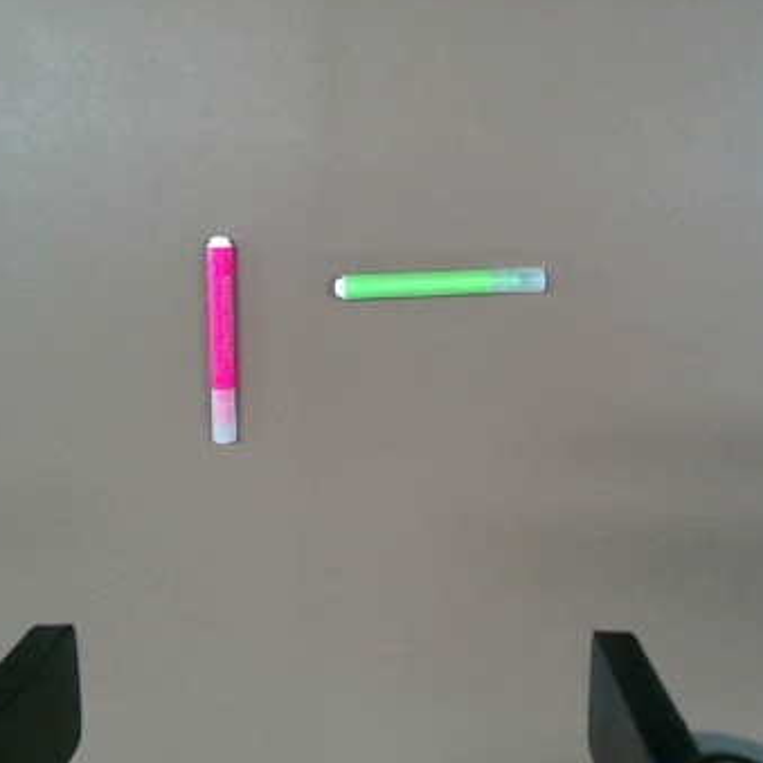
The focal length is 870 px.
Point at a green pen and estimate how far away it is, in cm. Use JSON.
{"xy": [444, 282], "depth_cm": 55.4}
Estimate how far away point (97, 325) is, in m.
0.565
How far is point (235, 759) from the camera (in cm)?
60.9
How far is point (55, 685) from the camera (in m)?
0.140
